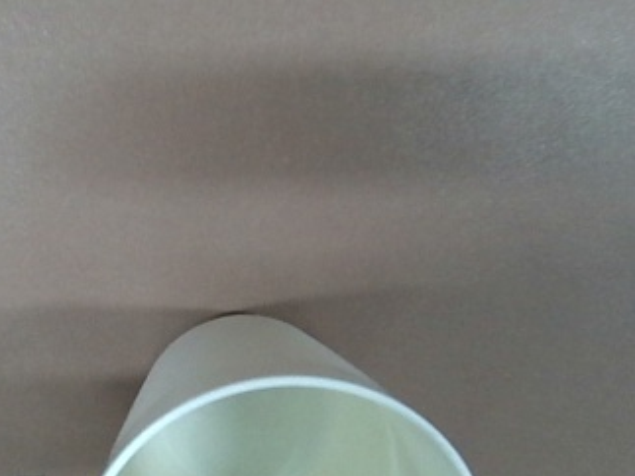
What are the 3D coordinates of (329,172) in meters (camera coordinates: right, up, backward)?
(0.003, 0.018, -0.212)

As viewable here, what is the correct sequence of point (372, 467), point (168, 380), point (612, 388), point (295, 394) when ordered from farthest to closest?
point (612, 388) → point (295, 394) → point (372, 467) → point (168, 380)

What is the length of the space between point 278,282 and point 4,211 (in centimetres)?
7.7

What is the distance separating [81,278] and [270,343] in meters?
0.064

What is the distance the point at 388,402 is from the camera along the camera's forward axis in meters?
0.136

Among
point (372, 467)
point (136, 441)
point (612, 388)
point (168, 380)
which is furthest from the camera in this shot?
point (612, 388)

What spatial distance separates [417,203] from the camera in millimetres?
218

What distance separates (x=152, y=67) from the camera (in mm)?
198

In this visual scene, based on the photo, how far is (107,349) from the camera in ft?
0.678

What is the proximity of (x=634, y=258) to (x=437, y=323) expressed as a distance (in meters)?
0.060

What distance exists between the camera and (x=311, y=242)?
21.4 centimetres

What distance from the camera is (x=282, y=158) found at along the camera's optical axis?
0.684 ft

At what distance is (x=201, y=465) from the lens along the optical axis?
0.215 metres

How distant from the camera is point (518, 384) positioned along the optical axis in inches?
9.19

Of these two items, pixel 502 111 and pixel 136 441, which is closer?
pixel 136 441

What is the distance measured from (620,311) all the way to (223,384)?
147 millimetres

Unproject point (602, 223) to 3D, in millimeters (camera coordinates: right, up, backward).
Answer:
(80, 4, -230)

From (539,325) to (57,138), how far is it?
0.146m

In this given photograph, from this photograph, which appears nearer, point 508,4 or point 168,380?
point 168,380

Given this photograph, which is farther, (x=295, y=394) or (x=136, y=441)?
(x=295, y=394)

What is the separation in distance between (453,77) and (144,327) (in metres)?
0.108

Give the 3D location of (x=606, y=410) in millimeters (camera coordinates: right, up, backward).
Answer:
(85, -52, -240)

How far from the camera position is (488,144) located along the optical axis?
0.220 m
